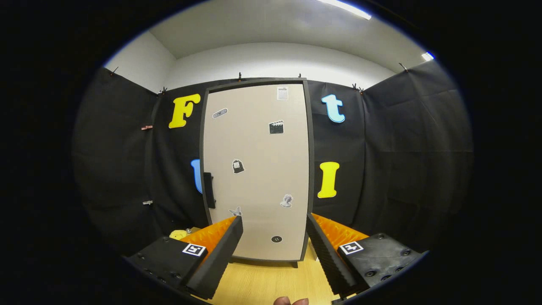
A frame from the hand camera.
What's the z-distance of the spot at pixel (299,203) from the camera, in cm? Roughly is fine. roughly 37 centimeters
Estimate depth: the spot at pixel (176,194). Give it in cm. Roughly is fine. roughly 79 centimeters
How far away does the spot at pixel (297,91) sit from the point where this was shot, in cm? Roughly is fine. roughly 36 centimeters
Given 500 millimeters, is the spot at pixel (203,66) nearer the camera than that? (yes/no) no
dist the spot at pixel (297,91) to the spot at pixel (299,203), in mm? roughly 376 millimeters
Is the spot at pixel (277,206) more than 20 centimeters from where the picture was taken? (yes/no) yes
